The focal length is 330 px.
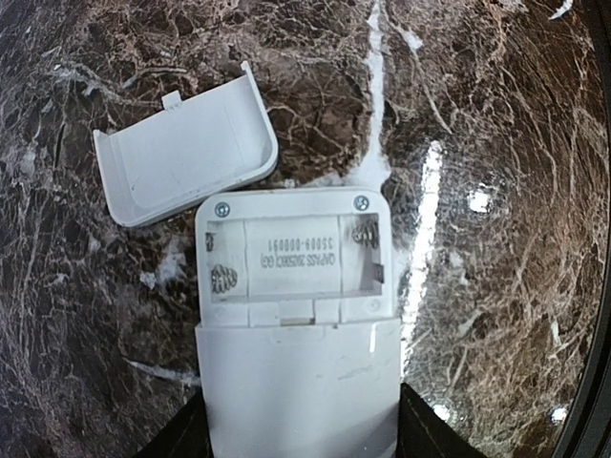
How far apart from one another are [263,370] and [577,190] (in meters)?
0.132

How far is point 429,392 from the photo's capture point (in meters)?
0.095

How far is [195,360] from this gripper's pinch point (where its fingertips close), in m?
0.038

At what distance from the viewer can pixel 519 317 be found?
0.095 m

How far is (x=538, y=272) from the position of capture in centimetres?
9.5

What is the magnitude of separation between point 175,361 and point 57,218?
6.8 cm

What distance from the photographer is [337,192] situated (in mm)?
93

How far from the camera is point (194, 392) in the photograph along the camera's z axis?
0.096 metres

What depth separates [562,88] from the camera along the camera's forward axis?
0.322 feet

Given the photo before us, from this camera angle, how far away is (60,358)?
0.319ft

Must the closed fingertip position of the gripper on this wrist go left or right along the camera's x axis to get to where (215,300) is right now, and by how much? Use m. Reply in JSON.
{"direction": "left", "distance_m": 0.026}

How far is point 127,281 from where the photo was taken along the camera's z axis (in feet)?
0.322

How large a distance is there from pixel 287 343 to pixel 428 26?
120mm

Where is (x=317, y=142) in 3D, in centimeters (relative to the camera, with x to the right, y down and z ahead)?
(0.6, -2.7, 9.9)

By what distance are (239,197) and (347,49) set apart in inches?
2.49

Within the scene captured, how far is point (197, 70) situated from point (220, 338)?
8.8cm

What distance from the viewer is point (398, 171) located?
0.321 feet

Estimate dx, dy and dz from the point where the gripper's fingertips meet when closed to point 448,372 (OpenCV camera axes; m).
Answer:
(0.048, -0.006, 0.002)

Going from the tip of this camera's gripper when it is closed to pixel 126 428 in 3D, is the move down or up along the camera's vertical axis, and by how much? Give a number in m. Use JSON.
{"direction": "down", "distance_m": 0.021}

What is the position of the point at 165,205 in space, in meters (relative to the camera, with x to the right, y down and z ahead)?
(-0.041, -0.008, 0.097)

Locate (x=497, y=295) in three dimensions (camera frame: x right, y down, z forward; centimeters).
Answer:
(6.8, 2.2, 9.5)
